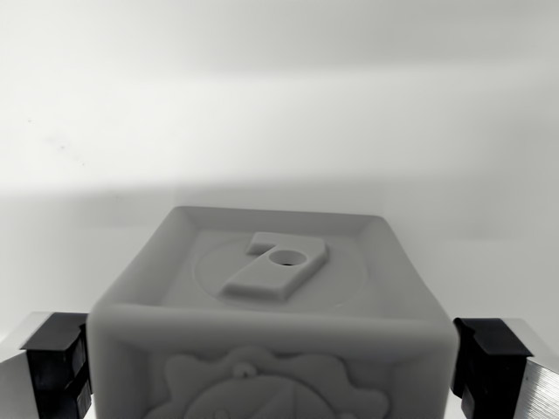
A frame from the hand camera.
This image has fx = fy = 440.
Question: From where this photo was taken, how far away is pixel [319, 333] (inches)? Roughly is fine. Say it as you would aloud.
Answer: three inches

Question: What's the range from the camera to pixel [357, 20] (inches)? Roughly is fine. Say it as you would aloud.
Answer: four inches

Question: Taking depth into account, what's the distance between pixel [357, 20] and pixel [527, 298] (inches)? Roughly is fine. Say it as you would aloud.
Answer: three inches

